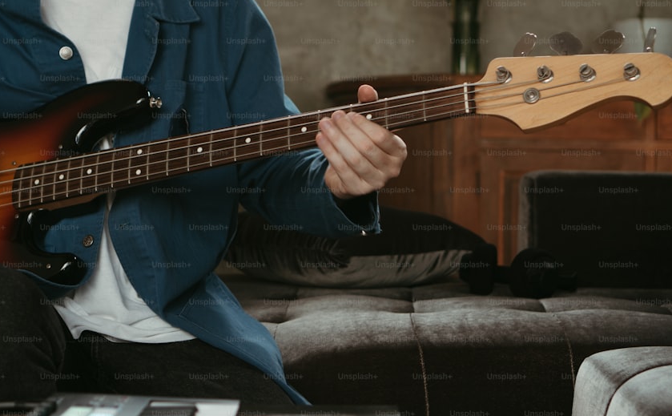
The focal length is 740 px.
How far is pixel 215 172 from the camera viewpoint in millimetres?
1120

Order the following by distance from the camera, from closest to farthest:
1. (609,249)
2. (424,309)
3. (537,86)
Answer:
(537,86) < (424,309) < (609,249)

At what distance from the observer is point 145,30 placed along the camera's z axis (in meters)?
1.08

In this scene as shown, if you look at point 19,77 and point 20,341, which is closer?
point 20,341

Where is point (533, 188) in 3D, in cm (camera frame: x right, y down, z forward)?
(53, -5, 204)

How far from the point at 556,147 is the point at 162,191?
6.97ft

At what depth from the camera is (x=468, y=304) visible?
5.52 feet

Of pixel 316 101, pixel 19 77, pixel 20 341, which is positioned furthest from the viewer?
pixel 316 101

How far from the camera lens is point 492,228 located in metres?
2.90

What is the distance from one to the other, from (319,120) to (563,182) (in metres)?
1.24

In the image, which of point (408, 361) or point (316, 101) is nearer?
point (408, 361)

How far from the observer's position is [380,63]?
331cm

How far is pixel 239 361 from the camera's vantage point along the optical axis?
1.01 meters

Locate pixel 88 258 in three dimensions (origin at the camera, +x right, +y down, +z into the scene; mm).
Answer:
(-332, 68, 986)

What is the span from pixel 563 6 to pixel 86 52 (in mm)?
2684

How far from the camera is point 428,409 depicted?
131 centimetres

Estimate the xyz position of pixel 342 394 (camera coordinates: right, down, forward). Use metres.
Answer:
(0.01, 0.33, 1.31)

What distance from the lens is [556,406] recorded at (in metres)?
1.31

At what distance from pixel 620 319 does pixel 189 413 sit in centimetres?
110

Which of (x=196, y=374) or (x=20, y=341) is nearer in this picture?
(x=20, y=341)

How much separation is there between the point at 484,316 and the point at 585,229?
0.69m

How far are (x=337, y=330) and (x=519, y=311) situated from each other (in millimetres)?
404

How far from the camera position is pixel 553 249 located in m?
2.03
